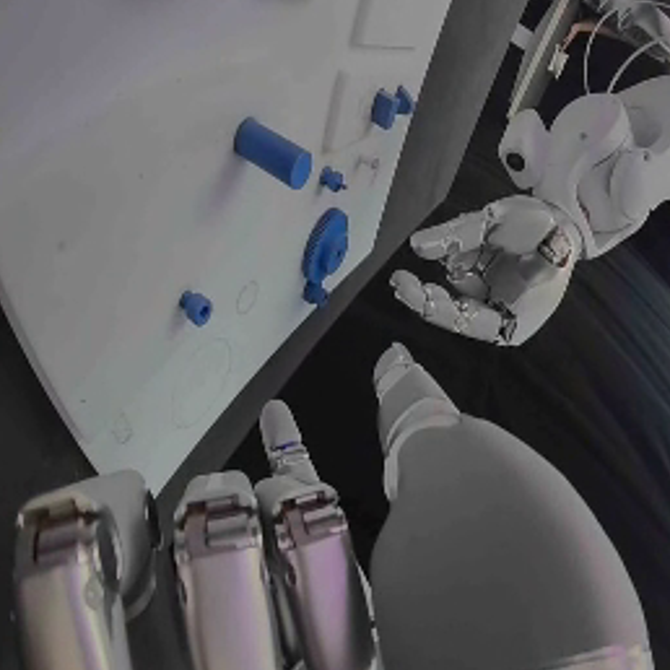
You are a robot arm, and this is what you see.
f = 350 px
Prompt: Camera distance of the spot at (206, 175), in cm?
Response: 16.7 cm

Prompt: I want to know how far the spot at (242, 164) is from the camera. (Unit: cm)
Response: 18.6 cm

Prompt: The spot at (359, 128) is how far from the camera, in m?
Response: 0.279 m

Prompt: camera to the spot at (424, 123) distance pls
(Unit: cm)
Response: 43.1 cm

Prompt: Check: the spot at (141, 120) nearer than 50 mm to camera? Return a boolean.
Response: False

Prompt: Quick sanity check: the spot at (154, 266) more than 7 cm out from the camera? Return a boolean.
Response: True

